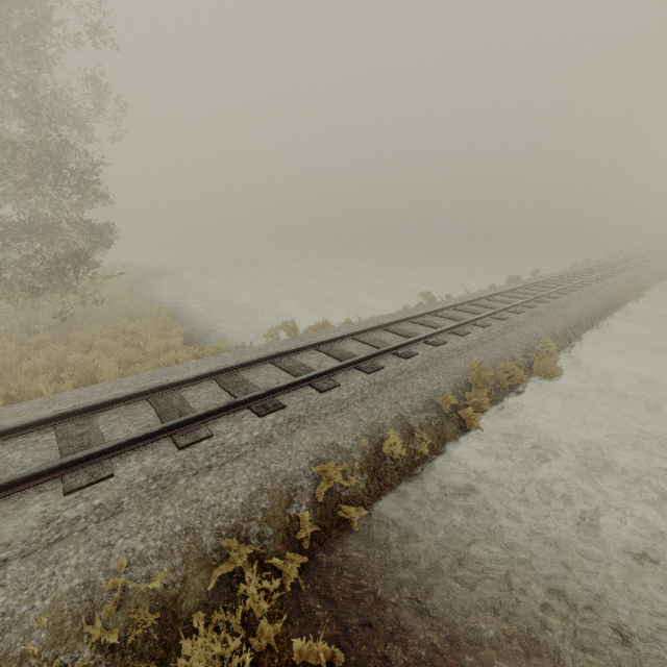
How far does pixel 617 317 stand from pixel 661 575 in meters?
15.9

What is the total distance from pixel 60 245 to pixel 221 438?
1134 centimetres

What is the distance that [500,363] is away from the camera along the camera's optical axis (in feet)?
27.5

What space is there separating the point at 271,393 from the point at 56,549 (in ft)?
11.9

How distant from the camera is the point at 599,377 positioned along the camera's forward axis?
33.9 ft

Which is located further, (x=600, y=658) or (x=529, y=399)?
(x=529, y=399)

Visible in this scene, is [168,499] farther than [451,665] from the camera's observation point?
Yes

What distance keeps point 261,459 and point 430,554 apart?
271cm

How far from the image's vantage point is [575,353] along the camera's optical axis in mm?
11633

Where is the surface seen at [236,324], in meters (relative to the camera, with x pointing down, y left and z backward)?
(-0.37, 4.10, -14.02)

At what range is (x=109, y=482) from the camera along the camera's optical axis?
4.50 metres

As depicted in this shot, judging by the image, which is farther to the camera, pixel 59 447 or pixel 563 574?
pixel 59 447

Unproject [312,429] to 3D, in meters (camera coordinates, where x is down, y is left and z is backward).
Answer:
(1.71, 0.38, -5.93)

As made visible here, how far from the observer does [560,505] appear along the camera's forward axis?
5.29 meters

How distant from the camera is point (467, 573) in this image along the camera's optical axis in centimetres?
416

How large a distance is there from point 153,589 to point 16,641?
3.56ft

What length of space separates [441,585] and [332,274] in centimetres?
2641

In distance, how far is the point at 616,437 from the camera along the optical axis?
7242 mm

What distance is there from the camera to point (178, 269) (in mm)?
28828

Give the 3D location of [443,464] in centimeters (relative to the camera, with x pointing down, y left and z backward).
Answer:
(240, -202, -612)

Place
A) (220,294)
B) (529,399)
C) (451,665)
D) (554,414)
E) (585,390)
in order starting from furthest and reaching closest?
(220,294)
(585,390)
(529,399)
(554,414)
(451,665)

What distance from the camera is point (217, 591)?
3.73 meters

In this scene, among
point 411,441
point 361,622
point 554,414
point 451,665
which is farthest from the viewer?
point 554,414
